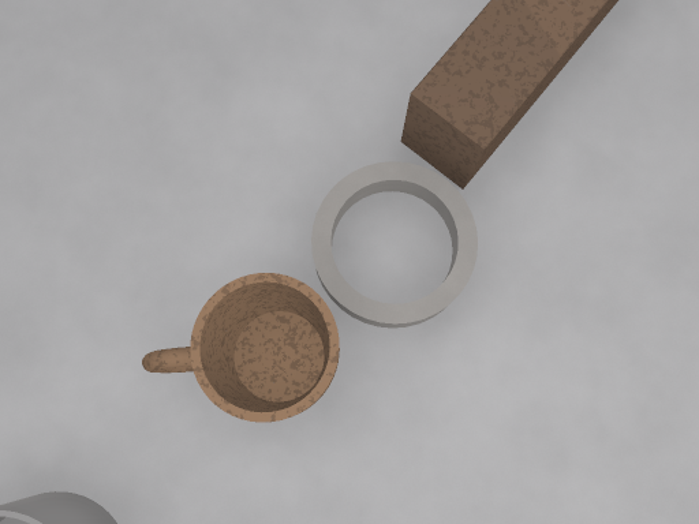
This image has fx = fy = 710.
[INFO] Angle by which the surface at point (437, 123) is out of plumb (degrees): 1 degree
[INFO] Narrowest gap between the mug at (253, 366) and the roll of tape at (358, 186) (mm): 12 mm
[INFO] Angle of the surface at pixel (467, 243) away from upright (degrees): 90 degrees
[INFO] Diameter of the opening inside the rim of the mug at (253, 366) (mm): 65 mm
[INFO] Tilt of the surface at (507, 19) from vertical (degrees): 90 degrees
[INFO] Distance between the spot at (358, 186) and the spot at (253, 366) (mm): 126 mm
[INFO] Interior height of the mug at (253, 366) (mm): 76 mm
